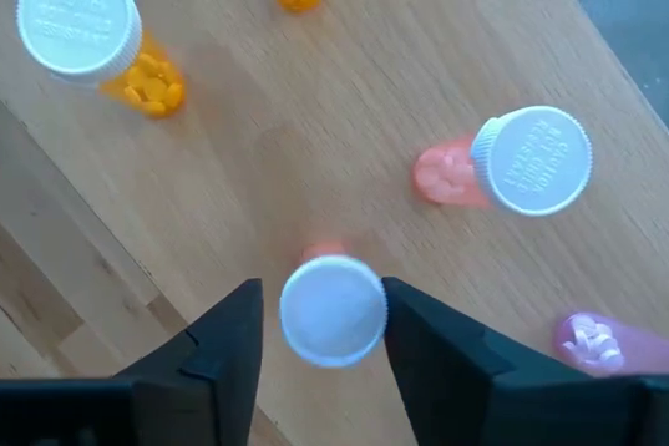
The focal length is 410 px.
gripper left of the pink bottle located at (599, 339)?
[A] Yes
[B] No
[A] Yes
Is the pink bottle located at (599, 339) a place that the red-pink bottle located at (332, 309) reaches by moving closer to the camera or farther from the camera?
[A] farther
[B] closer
[A] farther
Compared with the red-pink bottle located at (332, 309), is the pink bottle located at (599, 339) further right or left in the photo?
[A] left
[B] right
[B] right
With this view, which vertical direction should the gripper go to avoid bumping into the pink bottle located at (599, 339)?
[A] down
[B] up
[B] up
